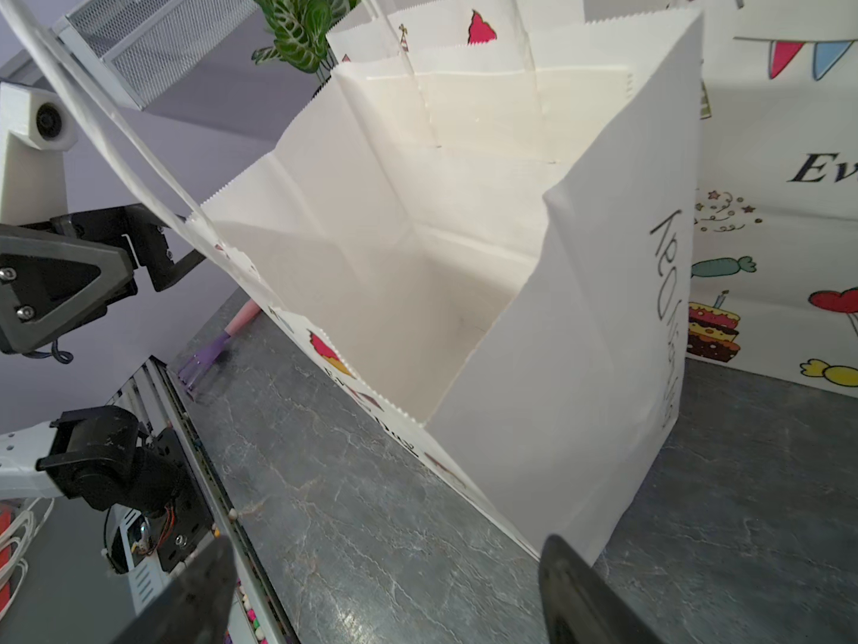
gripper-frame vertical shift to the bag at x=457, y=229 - Up 23mm.
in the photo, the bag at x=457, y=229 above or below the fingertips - Above.
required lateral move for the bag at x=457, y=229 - Right.
